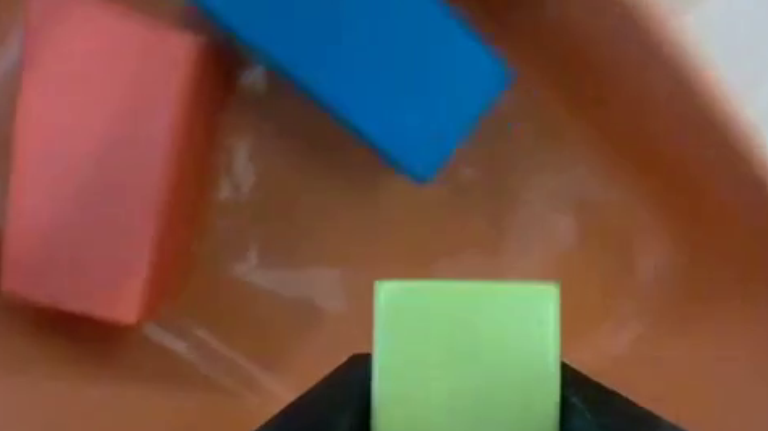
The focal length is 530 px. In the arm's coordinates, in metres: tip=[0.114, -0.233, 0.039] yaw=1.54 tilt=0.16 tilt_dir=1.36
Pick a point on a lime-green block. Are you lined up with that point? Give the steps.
Lime-green block: pixel (466, 333)
Where the gripper would land: (456, 379)
Offset right in the image ≈ -0.004 m
Offset up in the image ≈ 0.021 m
Image right, in the arm's axes = (cos(yaw), sin(yaw)) = (cos(1.54), sin(1.54)) = (0.031, 1.000)
Image up, in the arm's axes = (-sin(yaw), cos(yaw)) = (-1.000, 0.031)
Move = offset right × image right + offset up × image up = -0.004 × (0.031, 1.000) + 0.021 × (-1.000, 0.031) = (-0.021, -0.003) m
New position = tip + move = (0.114, -0.233) + (-0.021, -0.003) = (0.093, -0.236) m
Length of the move = √((-0.021)² + (-0.003)²) = 0.021 m
Lined up (within 0.02 m)? 0.021 ≥ 0.02, so no
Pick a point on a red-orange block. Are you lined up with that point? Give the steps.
Red-orange block: pixel (122, 91)
Where the gripper would land: (456, 379)
Offset right in the image ≈ -0.062 m
Offset up in the image ≈ 0.056 m
Image right, in the arm's axes = (cos(yaw), sin(yaw)) = (cos(1.54), sin(1.54)) = (0.031, 1.000)
Image up, in the arm's axes = (-sin(yaw), cos(yaw)) = (-1.000, 0.031)
Move = offset right × image right + offset up × image up = -0.062 × (0.031, 1.000) + 0.056 × (-1.000, 0.031) = (-0.058, -0.060) m
New position = tip + move = (0.114, -0.233) + (-0.058, -0.060) = (0.056, -0.293) m
Length of the move = √((-0.058)² + (-0.060)²) = 0.083 m
Lined up (within 0.02 m)? 0.083 ≥ 0.02, so no
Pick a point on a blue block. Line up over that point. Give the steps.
Blue block: pixel (380, 52)
Where the gripper would land: (456, 379)
Offset right in the image ≈ -0.012 m
Offset up in the image ≈ 0.064 m
Image right, in the arm's axes = (cos(yaw), sin(yaw)) = (cos(1.54), sin(1.54)) = (0.031, 1.000)
Image up, in the arm's axes = (-sin(yaw), cos(yaw)) = (-1.000, 0.031)
Move = offset right × image right + offset up × image up = -0.012 × (0.031, 1.000) + 0.064 × (-1.000, 0.031) = (-0.064, -0.010) m
New position = tip + move = (0.114, -0.233) + (-0.064, -0.010) = (0.050, -0.243) m
Length of the move = √((-0.064)² + (-0.010)²) = 0.065 m
Lined up before the move (within 0.02 m)? 0.065 ≥ 0.02, so no
